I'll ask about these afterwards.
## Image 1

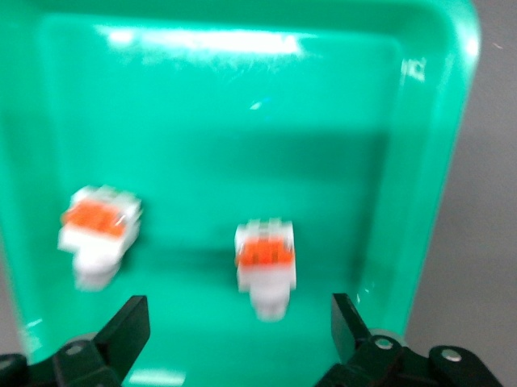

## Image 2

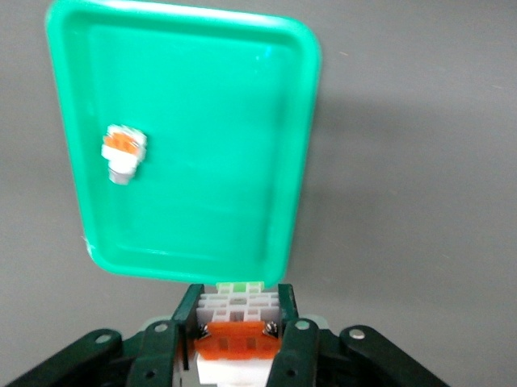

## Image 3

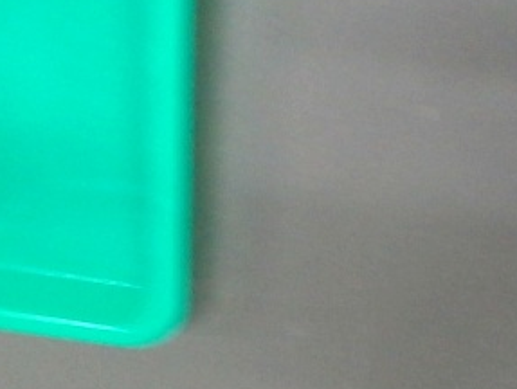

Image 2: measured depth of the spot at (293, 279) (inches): 18.1
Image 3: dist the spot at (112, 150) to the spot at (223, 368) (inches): 6.1
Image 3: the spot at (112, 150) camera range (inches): 15.4
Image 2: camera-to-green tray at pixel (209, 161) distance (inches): 15.0
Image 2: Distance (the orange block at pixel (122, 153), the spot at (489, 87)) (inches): 15.9
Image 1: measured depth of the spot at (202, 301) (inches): 9.5
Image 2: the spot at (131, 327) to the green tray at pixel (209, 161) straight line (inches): 13.4
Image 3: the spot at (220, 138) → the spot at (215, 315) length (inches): 4.6
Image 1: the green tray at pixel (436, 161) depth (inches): 6.8
